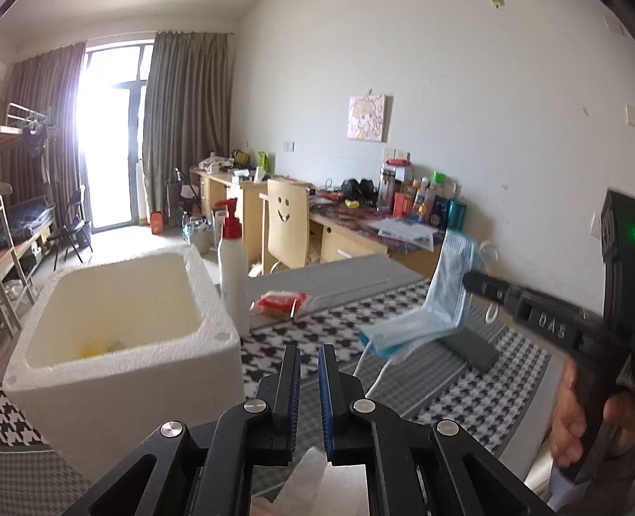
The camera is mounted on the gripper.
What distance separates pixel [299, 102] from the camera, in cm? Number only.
201

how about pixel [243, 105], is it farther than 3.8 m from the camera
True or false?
false

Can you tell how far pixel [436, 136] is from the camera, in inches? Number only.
47

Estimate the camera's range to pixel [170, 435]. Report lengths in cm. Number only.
5

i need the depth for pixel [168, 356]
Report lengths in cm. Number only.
12

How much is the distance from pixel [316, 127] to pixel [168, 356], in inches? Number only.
81

